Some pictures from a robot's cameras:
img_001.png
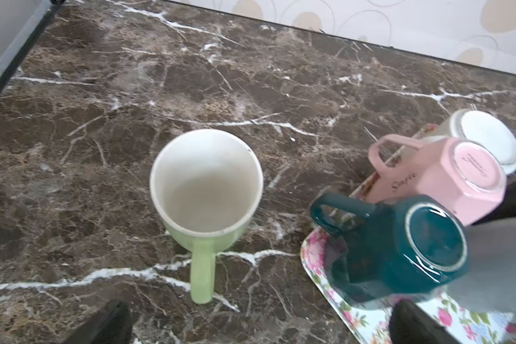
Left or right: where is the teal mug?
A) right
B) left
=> A)
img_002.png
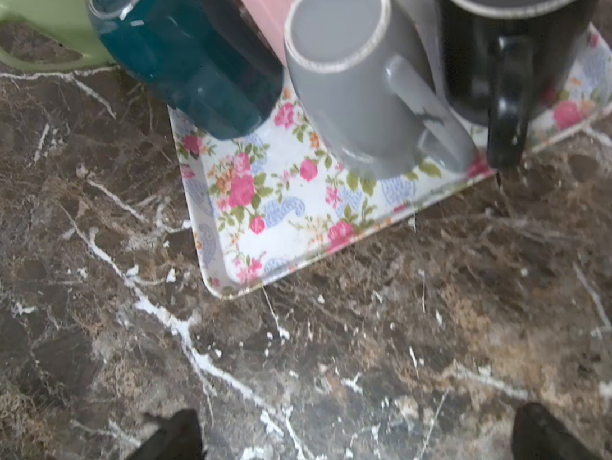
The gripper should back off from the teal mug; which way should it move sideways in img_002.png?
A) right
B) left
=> A)
